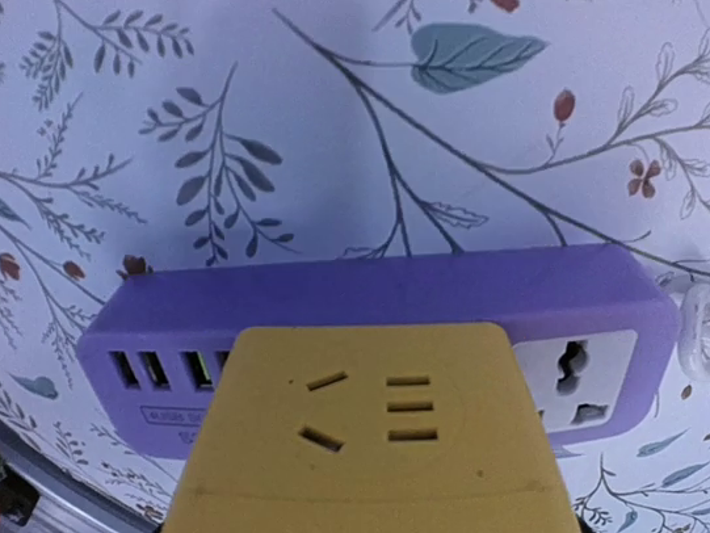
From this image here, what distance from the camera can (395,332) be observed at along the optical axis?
0.087 metres

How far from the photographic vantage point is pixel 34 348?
145mm

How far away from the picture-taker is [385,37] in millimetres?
93

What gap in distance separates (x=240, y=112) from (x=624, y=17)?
100 mm

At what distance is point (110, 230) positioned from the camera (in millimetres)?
119

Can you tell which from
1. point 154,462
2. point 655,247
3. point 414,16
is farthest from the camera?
point 154,462

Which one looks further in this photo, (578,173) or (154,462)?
(154,462)

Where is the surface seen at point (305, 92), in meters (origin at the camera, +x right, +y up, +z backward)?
(-0.012, 0.041, -0.100)

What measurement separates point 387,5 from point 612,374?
104mm

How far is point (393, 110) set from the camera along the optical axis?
0.333 ft

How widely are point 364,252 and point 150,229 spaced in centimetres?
6.1

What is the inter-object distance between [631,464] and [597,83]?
6.60 inches

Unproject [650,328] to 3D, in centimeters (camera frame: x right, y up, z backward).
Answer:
(7.1, -1.5, -9.1)

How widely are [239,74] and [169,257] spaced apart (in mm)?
56

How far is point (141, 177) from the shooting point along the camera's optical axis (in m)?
0.112

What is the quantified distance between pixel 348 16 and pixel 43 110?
90mm

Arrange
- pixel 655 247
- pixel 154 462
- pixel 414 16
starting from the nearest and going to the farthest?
pixel 414 16 → pixel 655 247 → pixel 154 462

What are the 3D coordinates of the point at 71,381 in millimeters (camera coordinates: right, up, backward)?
(-114, -46, -151)

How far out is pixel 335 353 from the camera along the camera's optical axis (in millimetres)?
82

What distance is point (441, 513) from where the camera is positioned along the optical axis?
0.051 m

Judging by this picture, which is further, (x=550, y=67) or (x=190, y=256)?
(x=190, y=256)

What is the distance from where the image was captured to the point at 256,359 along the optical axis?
3.18 inches
